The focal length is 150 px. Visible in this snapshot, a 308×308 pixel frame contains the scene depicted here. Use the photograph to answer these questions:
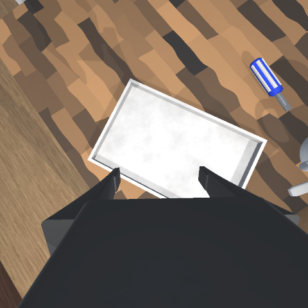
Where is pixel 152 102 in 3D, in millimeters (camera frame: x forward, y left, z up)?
(267, 4, 95)

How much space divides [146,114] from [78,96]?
13.7 centimetres

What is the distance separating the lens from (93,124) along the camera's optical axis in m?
0.271

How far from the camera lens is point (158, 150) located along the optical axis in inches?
10.22

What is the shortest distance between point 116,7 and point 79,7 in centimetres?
7.9

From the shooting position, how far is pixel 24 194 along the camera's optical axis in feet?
3.075

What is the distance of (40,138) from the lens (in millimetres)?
966

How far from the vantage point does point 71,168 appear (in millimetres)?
941

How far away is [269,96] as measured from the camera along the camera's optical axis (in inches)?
10.12

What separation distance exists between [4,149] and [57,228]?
1.333 metres

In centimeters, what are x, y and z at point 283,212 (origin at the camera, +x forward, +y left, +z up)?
(7.0, -6.0, -2.7)

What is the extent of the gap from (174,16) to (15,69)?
33.4 centimetres

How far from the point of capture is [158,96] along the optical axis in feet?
0.857

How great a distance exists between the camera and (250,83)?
0.267 meters

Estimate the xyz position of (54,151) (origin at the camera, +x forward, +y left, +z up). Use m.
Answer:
(0.954, 0.663, 0.017)

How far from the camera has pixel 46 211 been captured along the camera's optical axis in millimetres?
924
